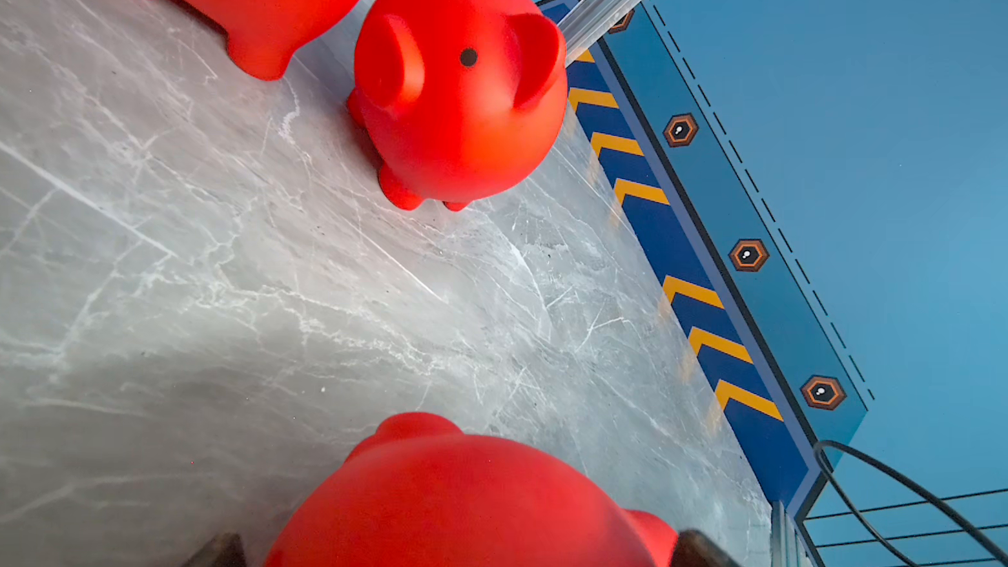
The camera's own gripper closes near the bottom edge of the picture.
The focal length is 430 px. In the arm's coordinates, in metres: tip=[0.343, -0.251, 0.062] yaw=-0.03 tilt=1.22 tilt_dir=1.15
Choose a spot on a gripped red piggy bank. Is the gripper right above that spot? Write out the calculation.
Gripped red piggy bank: pixel (458, 96)
Spot straight below the gripper: (461, 557)
Error right in the picture ≈ -0.002 m
Error up in the picture ≈ 0.158 m
Picture right, in the arm's axes = (cos(yaw), sin(yaw)) = (cos(-0.03), sin(-0.03)) = (1.000, -0.030)
Picture up, in the arm's axes = (-sin(yaw), cos(yaw)) = (0.030, 1.000)
Move = error right × picture right + error up × picture up = -0.002 × (1.000, -0.030) + 0.158 × (0.030, 1.000) = (0.003, 0.158) m
Target = tip + move = (0.343, -0.251) + (0.003, 0.158) = (0.346, -0.093) m
Length of the move = √(0.003² + 0.158²) = 0.158 m
Lined up (within 0.02 m)? 0.158 ≥ 0.02, so no
